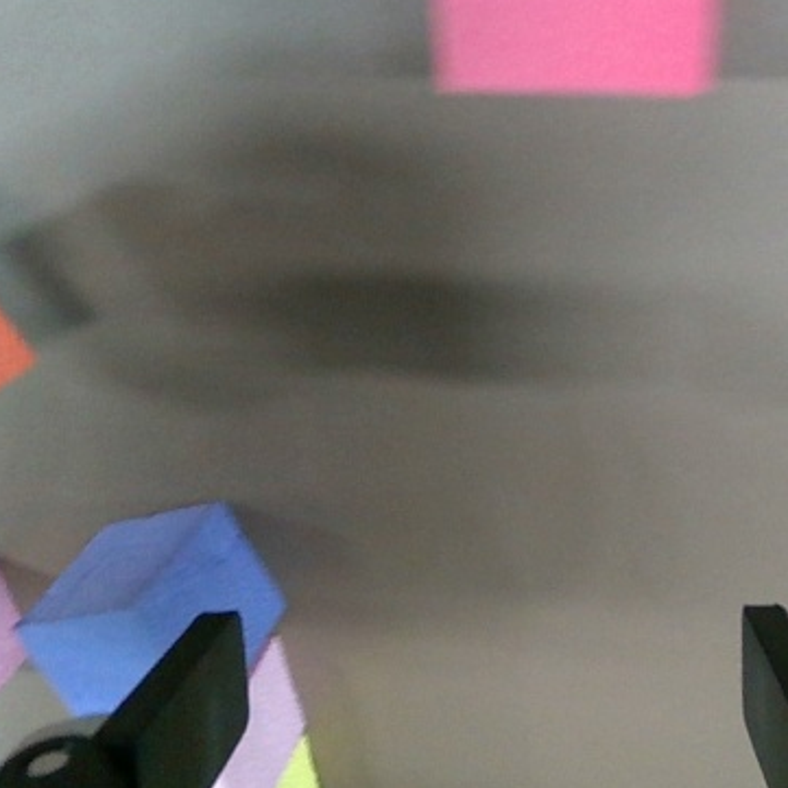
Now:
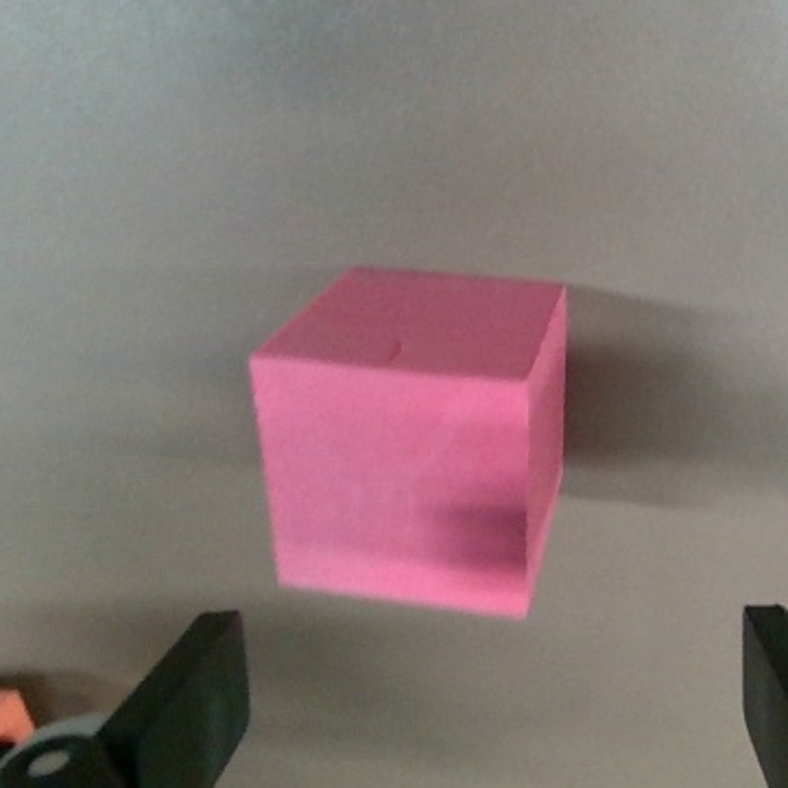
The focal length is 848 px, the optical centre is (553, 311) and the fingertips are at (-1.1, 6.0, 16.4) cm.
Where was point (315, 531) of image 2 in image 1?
[491, 10]
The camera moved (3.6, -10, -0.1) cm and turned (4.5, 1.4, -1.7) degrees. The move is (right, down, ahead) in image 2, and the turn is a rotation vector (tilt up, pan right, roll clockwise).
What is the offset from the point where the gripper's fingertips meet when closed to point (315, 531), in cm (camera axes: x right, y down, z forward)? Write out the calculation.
Same point in image 1: (491, 10)
Lens distortion: small
With the camera's turn undone = (491, 10) rotated by (-4.5, -1.4, 1.7) degrees = (480, 81)
Shift in y = 81 - 531 = -450 px
Pixels from centre = 81 - 311 = -230 px
Depth = (focal length * move down - pixels from centre * move ahead) / shift = (848 * (-10) - (-230) * (-0.1)) / (-450) = (-8480 - 23) / (-450) = -8503 / (-450) = 18.9 cm
Right of the camera = (x - centre x) * depth / focal length = (315 - 553) * 18.9 / 848 = -5.3 cm
Down from the camera = (y - centre y) * depth / focal length = (531 - 311) * 18.9 / 848 = 4.9 cm
Offset = (right, down, depth) - fingertips = (-5.3, 4.9, 18.9) - (-1.1, 6.0, 16.4) = (-4.2, -1.1, 2.5) cm
Is that point where the fingertips would close? no
